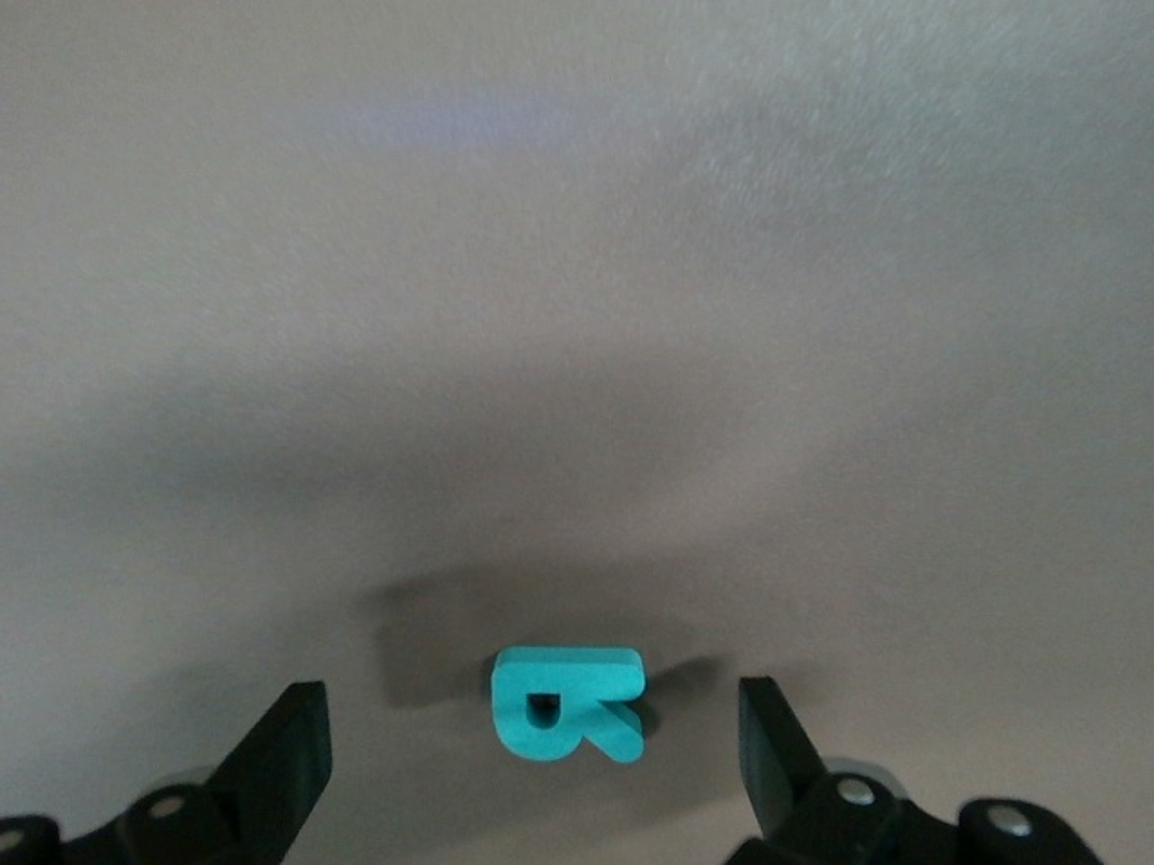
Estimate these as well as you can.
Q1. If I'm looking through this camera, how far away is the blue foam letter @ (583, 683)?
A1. Maybe 6.1 in.

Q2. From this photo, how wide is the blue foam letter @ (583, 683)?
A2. It's about 1.2 in across.

